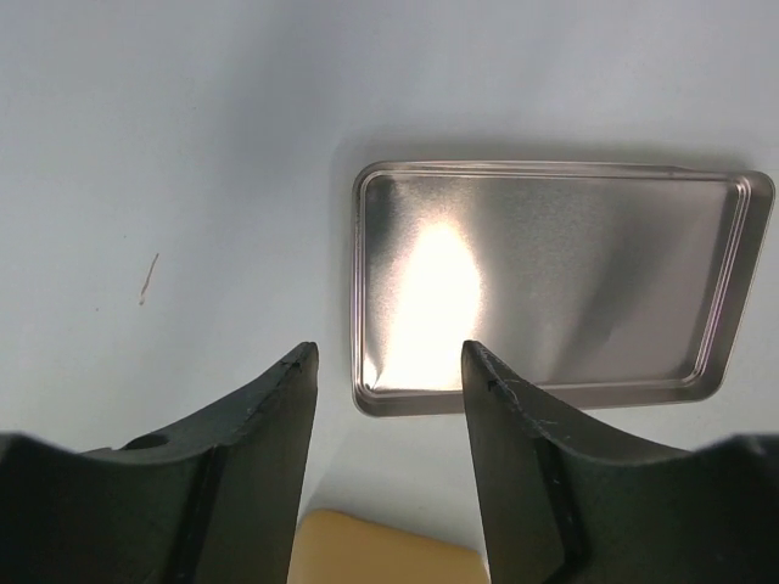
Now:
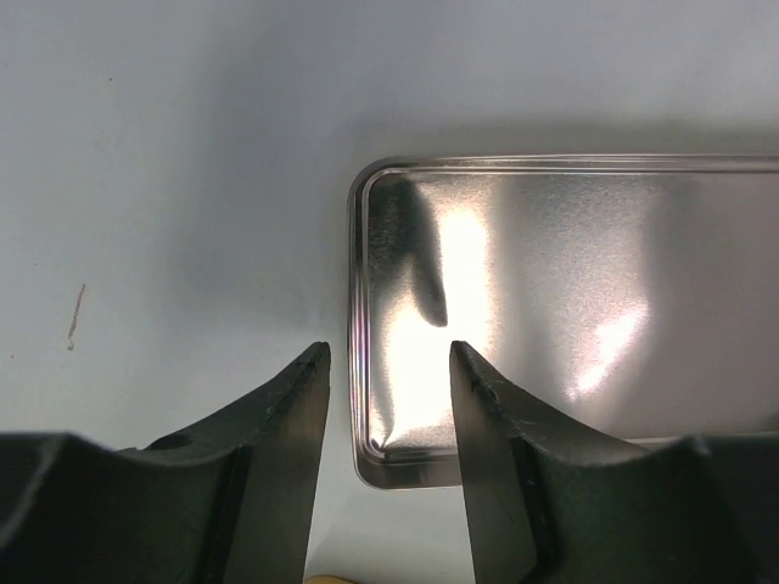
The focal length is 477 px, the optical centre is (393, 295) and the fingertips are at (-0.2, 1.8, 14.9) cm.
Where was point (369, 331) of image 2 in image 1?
[365, 294]
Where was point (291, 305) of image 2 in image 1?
[308, 272]
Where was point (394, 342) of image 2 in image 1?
[388, 304]
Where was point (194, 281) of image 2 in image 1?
[237, 252]
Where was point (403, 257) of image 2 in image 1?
[395, 239]
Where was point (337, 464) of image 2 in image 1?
[336, 403]
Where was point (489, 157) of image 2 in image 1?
[467, 162]
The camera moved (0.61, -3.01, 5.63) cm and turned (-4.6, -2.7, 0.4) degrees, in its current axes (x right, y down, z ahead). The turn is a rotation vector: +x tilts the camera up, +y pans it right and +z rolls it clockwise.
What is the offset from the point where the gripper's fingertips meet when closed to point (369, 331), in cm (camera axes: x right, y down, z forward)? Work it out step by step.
Match in image 1: (365, 294)
Lens distortion: small
Without the rotation = (365, 294) rotated by (4.6, 2.7, -0.4) degrees = (387, 256)
Disparity in y = 256 - 331 = -75 px
Pixels from centre = 256 - 295 = -39 px
Depth = (focal length × move down - pixels from centre × move ahead) / disparity = (477 × (-3.01) - (-39) × 5.63) / (-75) = (-1435.77 - (-219.57)) / (-75) = -1216.2 / (-75) = 16.2 cm
Right of the camera = (x - centre x) × depth / focal length = (369 - 393) × 16.2 / 477 = -0.8 cm
Down from the camera = (y - centre y) × depth / focal length = (331 - 295) × 16.2 / 477 = 1.2 cm
Offset = (right, down, depth) - fingertips = (-0.8, 1.2, 16.2) - (-0.2, 1.8, 14.9) = (-0.6, -0.6, 1.3) cm
Between the fingers? maybe
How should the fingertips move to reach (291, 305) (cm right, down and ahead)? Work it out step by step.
Match in image 1: (308, 272)
Lens distortion: small
Without the rotation = (308, 272) rotated by (4.6, 2.7, -0.4) degrees = (330, 234)
Disparity in y = 234 - 305 = -71 px
Pixels from centre = 234 - 295 = -61 px
Depth = (focal length × move down - pixels from centre × move ahead) / disparity = (477 × (-3.01) - (-61) × 5.63) / (-71) = (-1435.77 - (-343.43)) / (-71) = -1092.34 / (-71) = 15.4 cm
Right of the camera = (x - centre x) × depth / focal length = (291 - 393) × 15.4 / 477 = -3.3 cm
Down from the camera = (y - centre y) × depth / focal length = (305 - 295) × 15.4 / 477 = 0.3 cm
Offset = (right, down, depth) - fingertips = (-3.3, 0.3, 15.4) - (-0.2, 1.8, 14.9) = (-3.1, -1.5, 0.5) cm
Between the fingers? maybe
